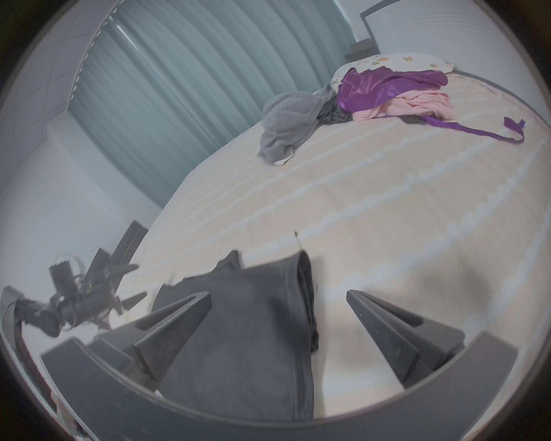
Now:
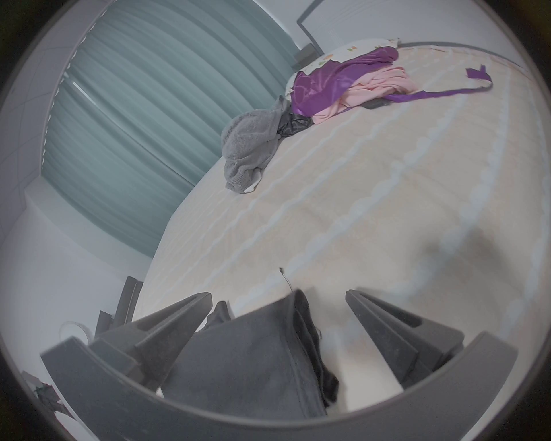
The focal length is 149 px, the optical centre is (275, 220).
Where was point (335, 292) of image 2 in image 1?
[336, 259]
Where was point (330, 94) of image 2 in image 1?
[374, 99]
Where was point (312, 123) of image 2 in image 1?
[351, 119]
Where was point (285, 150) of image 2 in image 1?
[320, 136]
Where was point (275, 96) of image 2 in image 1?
[321, 82]
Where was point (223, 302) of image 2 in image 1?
[236, 252]
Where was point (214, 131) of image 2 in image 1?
[251, 99]
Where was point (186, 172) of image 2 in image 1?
[215, 133]
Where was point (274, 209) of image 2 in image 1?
[299, 185]
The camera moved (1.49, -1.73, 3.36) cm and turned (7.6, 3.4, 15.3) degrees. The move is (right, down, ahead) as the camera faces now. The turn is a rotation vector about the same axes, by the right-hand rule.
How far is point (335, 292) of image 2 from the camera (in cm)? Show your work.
Match in image 1: (336, 259)
Lens distortion: too large to triangulate
Depth ≈ 10.6 cm
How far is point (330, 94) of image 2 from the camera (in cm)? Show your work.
Match in image 1: (374, 99)
Lens distortion: too large to triangulate
Depth ≈ 23.4 cm
